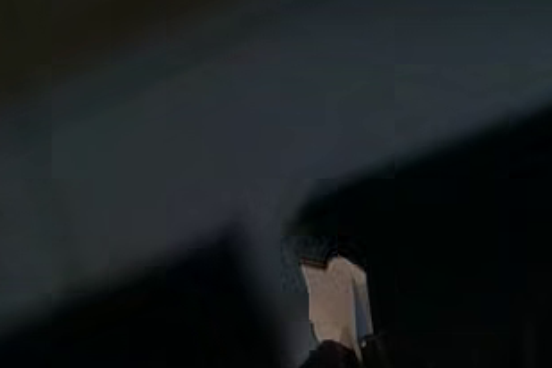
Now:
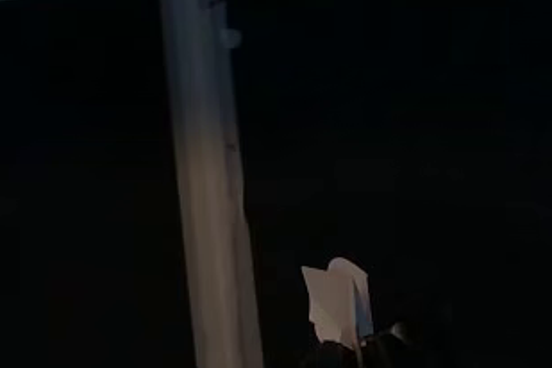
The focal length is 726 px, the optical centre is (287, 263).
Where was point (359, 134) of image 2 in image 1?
[454, 314]
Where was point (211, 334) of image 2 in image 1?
out of view
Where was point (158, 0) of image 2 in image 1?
[232, 251]
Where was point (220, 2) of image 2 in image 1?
[288, 236]
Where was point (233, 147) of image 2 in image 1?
hidden
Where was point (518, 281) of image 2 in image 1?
out of view
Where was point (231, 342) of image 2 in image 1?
out of view
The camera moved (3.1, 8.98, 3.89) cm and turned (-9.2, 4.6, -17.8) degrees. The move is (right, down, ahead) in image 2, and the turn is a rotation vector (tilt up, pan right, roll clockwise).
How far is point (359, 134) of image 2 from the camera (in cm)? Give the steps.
Same point in image 1: (454, 314)
Lens distortion: small
Corrected for the turn = (454, 314) rotated by (9.2, -4.6, 17.8) degrees = (389, 238)
Parallax in y = 238 - 134 = 104 px
Pixels from centre = 238 - 263 = -25 px
Depth = (focal length · move down - pixels from centre · move ahead) / parallax = (726 · 8.98 - (-25) · 3.89) / 104 = (6519.48 - (-97.25)) / 104 = 6616.73 / 104 = 63.6 cm
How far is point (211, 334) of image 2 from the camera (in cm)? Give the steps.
Same point in image 1: out of view, so can't triangulate
Depth by eye ≈ 66.1 cm
